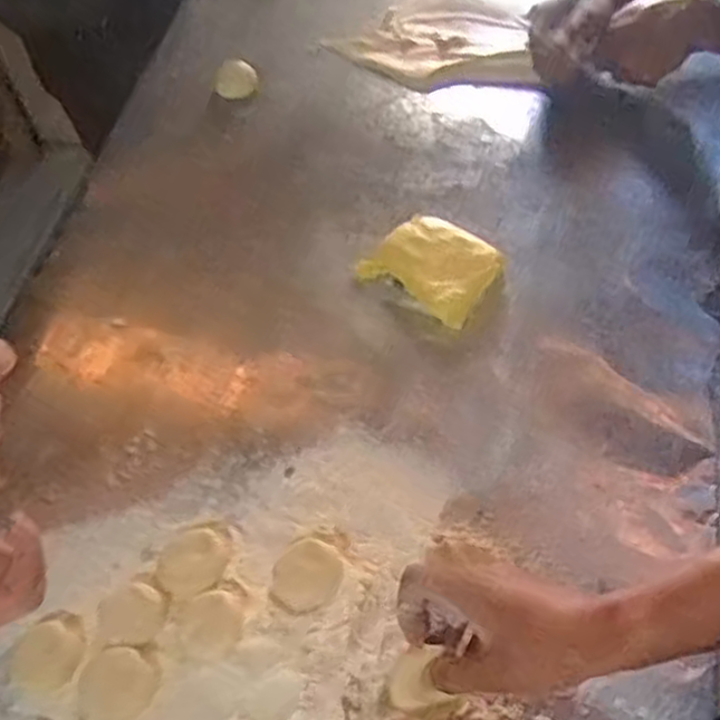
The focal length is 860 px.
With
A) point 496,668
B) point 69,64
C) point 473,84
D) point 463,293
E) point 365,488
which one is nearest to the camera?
point 496,668

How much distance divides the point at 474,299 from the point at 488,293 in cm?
1.5

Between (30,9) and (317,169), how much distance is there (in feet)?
1.84

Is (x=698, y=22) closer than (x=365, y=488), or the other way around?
(x=365, y=488)

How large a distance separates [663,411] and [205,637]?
0.42 metres

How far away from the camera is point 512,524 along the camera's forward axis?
2.196ft

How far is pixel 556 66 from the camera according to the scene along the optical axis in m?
0.91

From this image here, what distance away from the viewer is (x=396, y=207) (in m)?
0.86

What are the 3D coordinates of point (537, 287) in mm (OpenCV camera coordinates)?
(164, -67, 787)

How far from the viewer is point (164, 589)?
64.1cm

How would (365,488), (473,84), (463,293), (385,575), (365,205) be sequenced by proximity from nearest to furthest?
(385,575)
(365,488)
(463,293)
(365,205)
(473,84)

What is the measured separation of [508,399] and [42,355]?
0.42 meters

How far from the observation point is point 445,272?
2.571ft

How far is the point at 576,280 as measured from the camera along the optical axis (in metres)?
0.79

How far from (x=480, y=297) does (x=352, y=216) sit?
6.55 inches

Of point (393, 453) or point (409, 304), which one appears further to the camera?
point (409, 304)

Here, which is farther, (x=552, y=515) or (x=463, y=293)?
(x=463, y=293)

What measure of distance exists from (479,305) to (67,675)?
0.45 m

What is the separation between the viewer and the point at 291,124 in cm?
89.9

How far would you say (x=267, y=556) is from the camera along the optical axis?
666 mm

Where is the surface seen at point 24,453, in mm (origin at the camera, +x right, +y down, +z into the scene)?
(-278, 80, 743)

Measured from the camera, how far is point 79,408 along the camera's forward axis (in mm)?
767

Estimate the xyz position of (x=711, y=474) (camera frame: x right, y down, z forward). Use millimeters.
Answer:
(289, 94, 678)
